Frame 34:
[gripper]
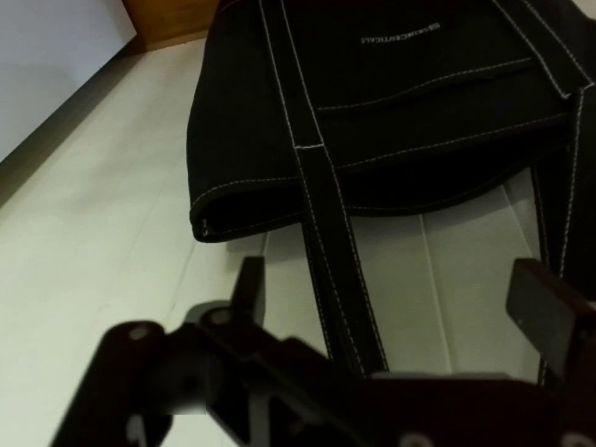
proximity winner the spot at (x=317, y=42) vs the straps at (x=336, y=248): The straps at (x=336, y=248).
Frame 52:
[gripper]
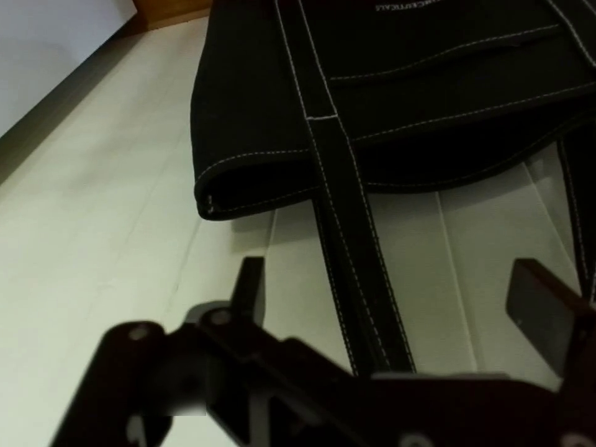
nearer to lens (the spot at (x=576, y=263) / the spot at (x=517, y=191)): The spot at (x=576, y=263).
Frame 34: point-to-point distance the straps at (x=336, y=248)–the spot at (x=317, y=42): 26.2 centimetres.
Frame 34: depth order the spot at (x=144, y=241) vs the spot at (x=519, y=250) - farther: The spot at (x=144, y=241).
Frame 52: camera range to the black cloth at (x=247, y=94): 39.2 centimetres.
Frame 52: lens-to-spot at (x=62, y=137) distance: 81.6 centimetres.
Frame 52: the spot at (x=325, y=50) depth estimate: 41.0 centimetres.
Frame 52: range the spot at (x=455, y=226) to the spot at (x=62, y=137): 72.0 centimetres.
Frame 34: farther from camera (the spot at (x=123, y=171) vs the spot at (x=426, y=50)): The spot at (x=123, y=171).
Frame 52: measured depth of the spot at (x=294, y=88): 37.9 centimetres.
